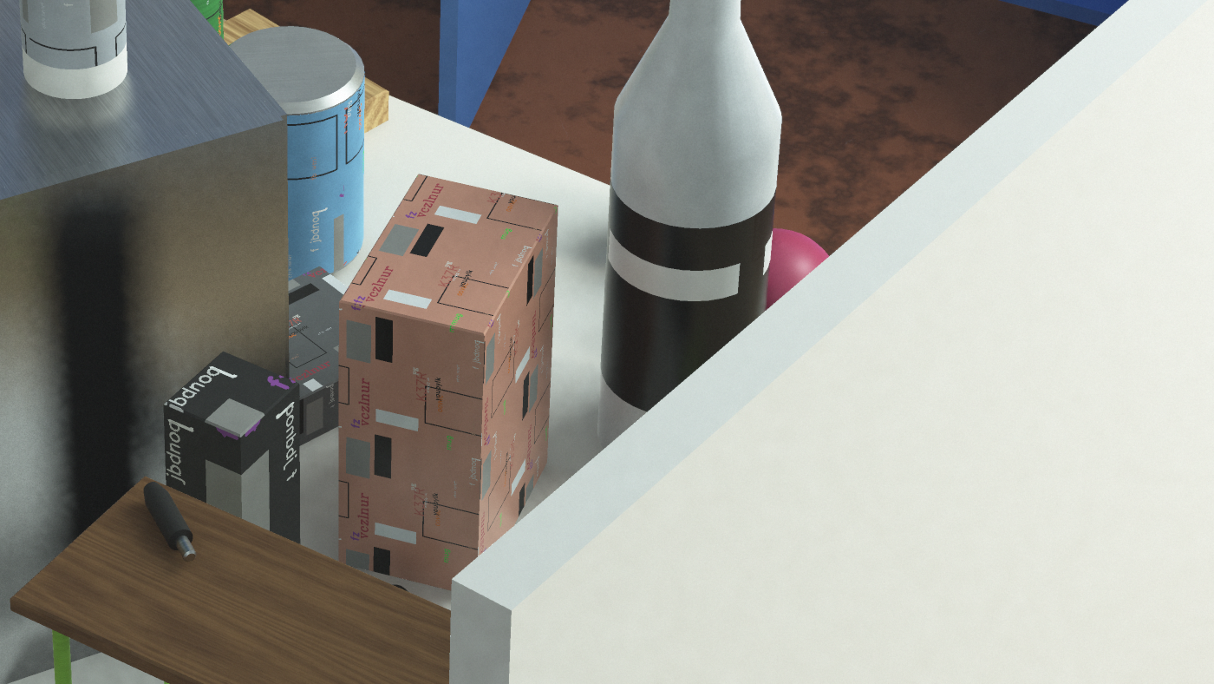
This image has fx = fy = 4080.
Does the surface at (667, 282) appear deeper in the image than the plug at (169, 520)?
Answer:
yes
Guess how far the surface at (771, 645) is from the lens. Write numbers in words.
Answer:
one hundred twenty-four centimetres
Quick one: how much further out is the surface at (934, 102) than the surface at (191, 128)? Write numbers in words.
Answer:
one hundred sixty-two centimetres
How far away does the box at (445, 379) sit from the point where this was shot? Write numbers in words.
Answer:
one hundred seventy-nine centimetres
